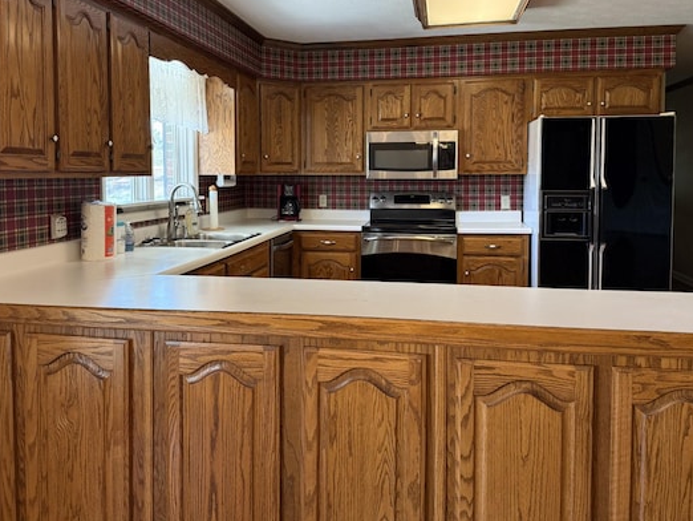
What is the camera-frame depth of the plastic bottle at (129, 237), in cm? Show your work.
Opposite edges: (126, 222), (129, 252)
True size across the view ≈ 15.4 cm
Size in pixels = sqrt((129 - 126)^2 + (252 - 222)^2) = 30 px
Focal length ≈ 570 px
Distance = focal length * true size / size in pixels = 570 * 15.4 / 30 = 292.6 cm
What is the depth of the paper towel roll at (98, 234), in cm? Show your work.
Opposite edges: (98, 201), (98, 260)
True size across the view ≈ 26.9 cm
Size in pixels = 260 - 201 = 59 px
Distance = focal length * true size / size in pixels = 570 * 26.9 / 59 = 259.9 cm
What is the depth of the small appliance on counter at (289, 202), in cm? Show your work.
Opposite edges: (290, 183), (288, 221)
True size across the view ≈ 31.9 cm
Size in pixels = sqrt((290 - 288)^2 + (221 - 183)^2) = 38 px
Distance = focal length * true size / size in pixels = 570 * 31.9 / 38 = 478.5 cm
